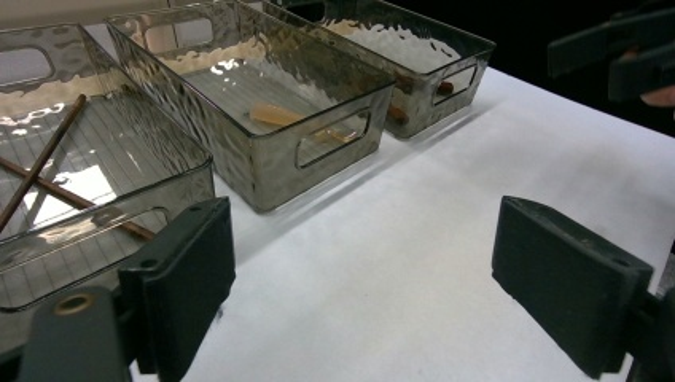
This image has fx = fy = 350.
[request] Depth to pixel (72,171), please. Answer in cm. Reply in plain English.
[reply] Along the camera's viewing axis, pixel (72,171) is 28.5 cm out.
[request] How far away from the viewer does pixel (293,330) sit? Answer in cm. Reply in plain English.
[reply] The range from the camera to pixel (293,330) is 21.1 cm.
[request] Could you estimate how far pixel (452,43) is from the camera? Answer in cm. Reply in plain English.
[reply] In this image, the depth of pixel (452,43) is roughly 43.6 cm.
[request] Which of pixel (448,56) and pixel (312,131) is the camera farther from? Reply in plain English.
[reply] Of pixel (448,56) and pixel (312,131), the one with the larger depth is pixel (448,56).
